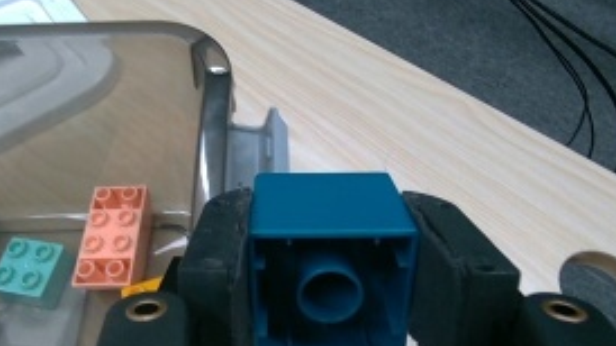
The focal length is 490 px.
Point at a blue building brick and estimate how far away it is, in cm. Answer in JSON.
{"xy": [28, 281], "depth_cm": 26.1}
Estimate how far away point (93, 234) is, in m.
0.276
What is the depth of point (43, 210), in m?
0.313
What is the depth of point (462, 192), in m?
0.317
